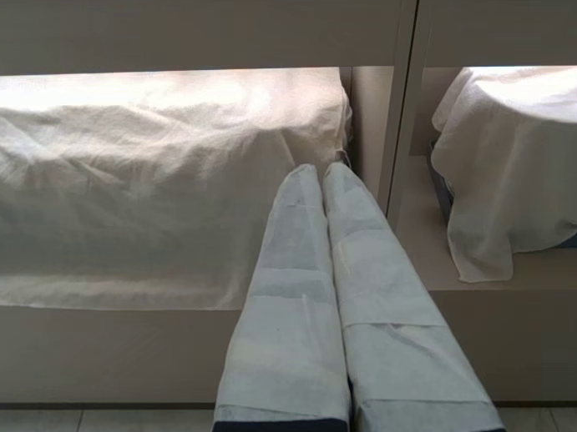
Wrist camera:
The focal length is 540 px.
<question>Which one is farther, camera-wise: the spot at pixel <124, 413> or the spot at pixel <334, 96>?</question>
<answer>The more distant is the spot at pixel <124, 413>.</answer>
<question>Which one is farther, camera-wise: the spot at pixel <108, 219> or the spot at pixel <110, 52>?</question>
<answer>The more distant is the spot at pixel <108, 219>.</answer>
<question>Which one is farther, camera-wise: the spot at pixel <539, 173> or the spot at pixel <36, 62>?</question>
<answer>The more distant is the spot at pixel <539, 173>.</answer>
<question>How far is the spot at pixel <110, 52> from the spot at pixel <36, 62>?</question>
<answer>Approximately 8.4 cm.</answer>
<question>Along the viewing direction, how far away is the spot at pixel <39, 190>?</question>
<answer>It's about 84.4 cm away.</answer>
